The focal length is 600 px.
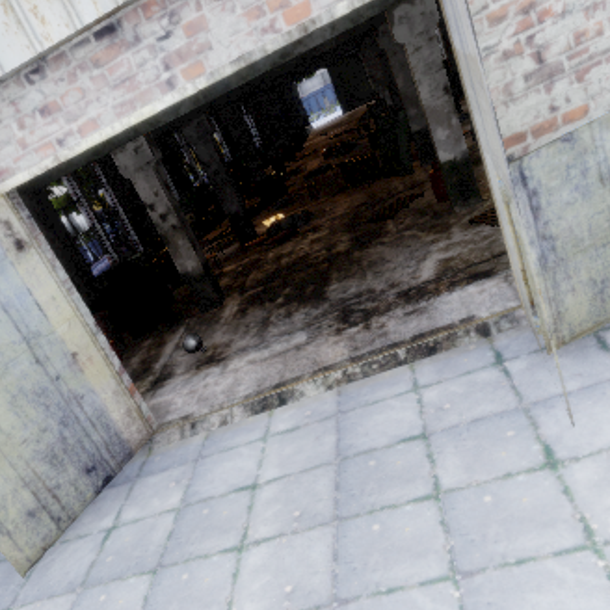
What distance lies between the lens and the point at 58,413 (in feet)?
24.4

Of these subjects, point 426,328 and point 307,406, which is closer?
point 307,406

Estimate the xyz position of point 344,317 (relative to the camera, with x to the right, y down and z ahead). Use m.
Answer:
(0.64, 0.27, 10.04)

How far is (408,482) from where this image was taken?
5597 mm

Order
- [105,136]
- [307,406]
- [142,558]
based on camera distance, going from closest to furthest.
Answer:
[142,558] → [105,136] → [307,406]

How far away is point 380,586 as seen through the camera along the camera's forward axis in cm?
452

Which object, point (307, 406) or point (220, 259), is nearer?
point (307, 406)

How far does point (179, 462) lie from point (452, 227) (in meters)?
7.15

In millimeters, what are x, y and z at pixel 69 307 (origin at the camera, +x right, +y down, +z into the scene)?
(-3215, 83, 8009)

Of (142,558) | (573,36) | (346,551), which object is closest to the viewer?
(346,551)

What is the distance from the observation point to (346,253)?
13530 millimetres

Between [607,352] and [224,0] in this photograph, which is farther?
[224,0]

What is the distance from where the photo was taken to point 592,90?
6.94 m

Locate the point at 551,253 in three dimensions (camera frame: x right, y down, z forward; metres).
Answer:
(2.41, -0.44, 6.18)

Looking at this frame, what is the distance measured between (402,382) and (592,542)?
3.44 m

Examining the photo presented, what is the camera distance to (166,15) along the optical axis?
22.7 ft

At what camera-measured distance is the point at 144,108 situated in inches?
284

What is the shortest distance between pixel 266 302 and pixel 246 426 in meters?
4.97

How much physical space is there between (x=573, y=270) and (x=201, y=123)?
46.9ft

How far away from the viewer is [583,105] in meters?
6.99

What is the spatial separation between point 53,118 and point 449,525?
6325mm

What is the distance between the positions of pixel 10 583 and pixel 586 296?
7.38 metres

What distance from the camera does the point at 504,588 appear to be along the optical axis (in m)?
4.09
